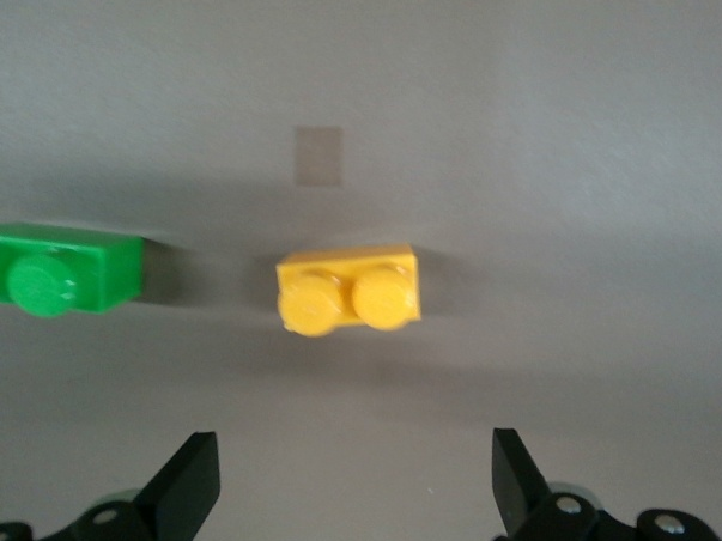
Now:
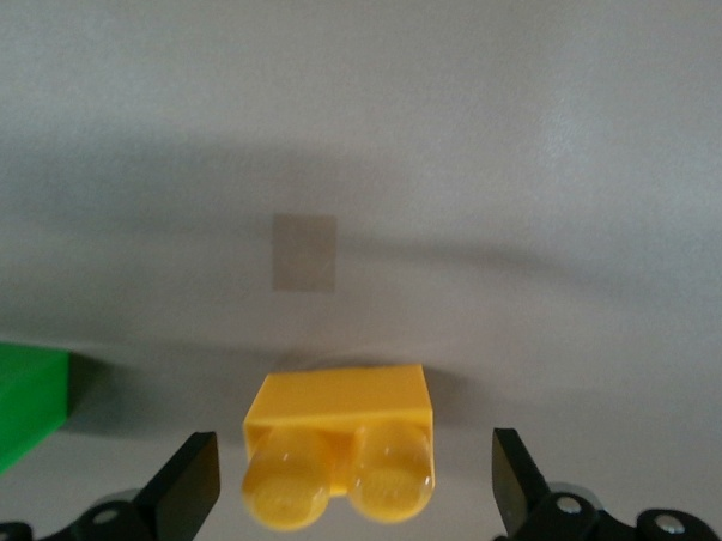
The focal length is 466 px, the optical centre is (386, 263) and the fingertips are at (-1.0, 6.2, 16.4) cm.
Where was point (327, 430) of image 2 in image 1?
[336, 273]
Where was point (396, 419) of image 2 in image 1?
[387, 262]
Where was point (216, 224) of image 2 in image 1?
[250, 135]
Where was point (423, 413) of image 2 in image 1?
[406, 258]
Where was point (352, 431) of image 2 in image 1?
[355, 272]
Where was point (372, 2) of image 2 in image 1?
out of view
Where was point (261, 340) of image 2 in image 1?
[287, 225]
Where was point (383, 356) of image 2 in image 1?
[381, 236]
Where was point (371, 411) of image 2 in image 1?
[369, 257]
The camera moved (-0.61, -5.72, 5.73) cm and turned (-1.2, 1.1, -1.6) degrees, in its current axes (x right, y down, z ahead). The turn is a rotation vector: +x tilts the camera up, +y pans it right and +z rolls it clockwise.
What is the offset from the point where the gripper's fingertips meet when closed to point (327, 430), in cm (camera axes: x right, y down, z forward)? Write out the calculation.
Same point in image 1: (336, 273)
Lens distortion: small
With the camera's turn undone = (336, 273) rotated by (1.2, -1.1, 1.6) degrees = (327, 262)
Disparity in y = 262 - 430 = -168 px
Pixels from centre = 262 - 263 = -1 px
Depth = (focal length * move down - pixels from centre * move ahead) / disparity = (466 * (-5.72) - (-1) * 5.73) / (-168) = (-2665.52 - (-5.73)) / (-168) = -2659.79 / (-168) = 15.8 cm
Right of the camera = (x - centre x) * depth / focal length = (327 - 386) * 15.8 / 466 = -2.0 cm
Down from the camera = (y - centre y) * depth / focal length = (430 - 263) * 15.8 / 466 = 5.7 cm
Offset = (right, down, depth) - fingertips = (-2.0, 5.7, 15.8) - (-1.0, 6.2, 16.4) = (-1.0, -0.5, -0.6) cm
If I closed now, would that point be between the fingertips? yes
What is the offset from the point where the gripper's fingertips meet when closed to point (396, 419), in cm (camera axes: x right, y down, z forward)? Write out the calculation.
Same point in image 1: (387, 262)
Lens distortion: small
With the camera's turn undone = (387, 262) rotated by (1.2, -1.1, 1.6) degrees = (378, 252)
Disparity in y = 252 - 419 = -167 px
Pixels from centre = 252 - 263 = -11 px
Depth = (focal length * move down - pixels from centre * move ahead) / disparity = (466 * (-5.72) - (-11) * 5.73) / (-167) = (-2665.52 - (-63.03)) / (-167) = -2602.49 / (-167) = 15.6 cm
Right of the camera = (x - centre x) * depth / focal length = (396 - 386) * 15.6 / 466 = 0.3 cm
Down from the camera = (y - centre y) * depth / focal length = (419 - 263) * 15.6 / 466 = 5.2 cm
Offset = (right, down, depth) - fingertips = (0.3, 5.2, 15.6) - (-1.0, 6.2, 16.4) = (1.3, -1.0, -0.8) cm
If I closed now, would that point be between the fingertips? maybe
